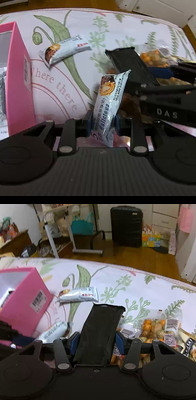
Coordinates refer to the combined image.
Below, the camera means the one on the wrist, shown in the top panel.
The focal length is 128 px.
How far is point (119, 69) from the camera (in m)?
0.19
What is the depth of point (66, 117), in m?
0.20
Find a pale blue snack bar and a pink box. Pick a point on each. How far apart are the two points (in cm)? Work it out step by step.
Pale blue snack bar: pixel (109, 103), depth ~ 13.1 cm
Pink box: pixel (20, 86), depth ~ 13.4 cm
Difference across the image ~ 10.9 cm
Depth difference = 13.4 - 13.1 = 0.3 cm
Total distance = sqrt(difference across the image**2 + depth difference**2) = sqrt(10.9**2 + 0.3**2) = 10.9 cm
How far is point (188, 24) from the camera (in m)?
1.28
